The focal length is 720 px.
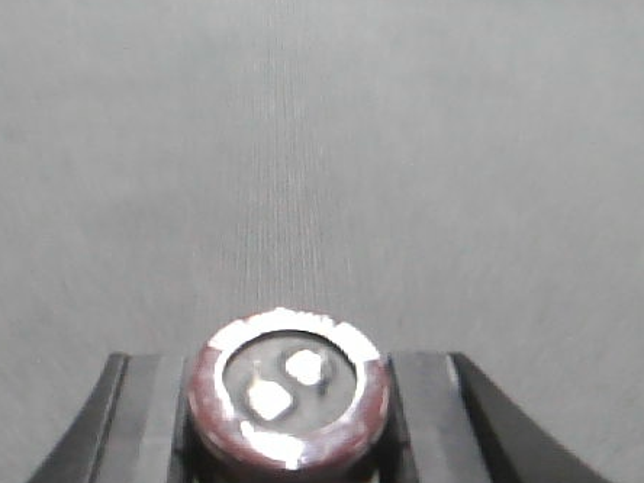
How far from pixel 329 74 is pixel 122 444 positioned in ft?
1.461

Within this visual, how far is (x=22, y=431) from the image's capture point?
24.3 centimetres

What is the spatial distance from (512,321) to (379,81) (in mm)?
246

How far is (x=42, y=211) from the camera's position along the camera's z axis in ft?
1.109

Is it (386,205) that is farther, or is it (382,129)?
(382,129)

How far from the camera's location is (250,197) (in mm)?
372

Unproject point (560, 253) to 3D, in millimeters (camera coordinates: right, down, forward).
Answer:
(118, 6, 365)

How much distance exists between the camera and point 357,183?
15.63 inches

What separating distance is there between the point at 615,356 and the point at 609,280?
52 mm

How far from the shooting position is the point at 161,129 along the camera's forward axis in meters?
0.416

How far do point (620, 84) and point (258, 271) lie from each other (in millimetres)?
363

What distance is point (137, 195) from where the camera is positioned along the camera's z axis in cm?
36.0

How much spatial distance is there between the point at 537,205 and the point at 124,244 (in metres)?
0.221

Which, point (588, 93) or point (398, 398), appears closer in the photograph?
point (398, 398)

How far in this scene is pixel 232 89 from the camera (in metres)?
0.473

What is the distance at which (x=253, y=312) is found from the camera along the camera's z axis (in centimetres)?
29.7

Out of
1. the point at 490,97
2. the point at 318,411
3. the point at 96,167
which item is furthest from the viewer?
the point at 490,97

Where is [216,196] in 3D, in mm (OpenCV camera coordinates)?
(-55, -23, 369)

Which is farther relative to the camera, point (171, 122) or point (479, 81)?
point (479, 81)

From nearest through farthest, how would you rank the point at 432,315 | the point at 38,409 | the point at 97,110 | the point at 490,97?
the point at 38,409
the point at 432,315
the point at 97,110
the point at 490,97

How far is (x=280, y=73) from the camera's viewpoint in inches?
19.75

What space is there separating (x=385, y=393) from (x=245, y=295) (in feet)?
0.712

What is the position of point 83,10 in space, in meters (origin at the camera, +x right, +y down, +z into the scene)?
(-0.185, -0.179, 0.543)
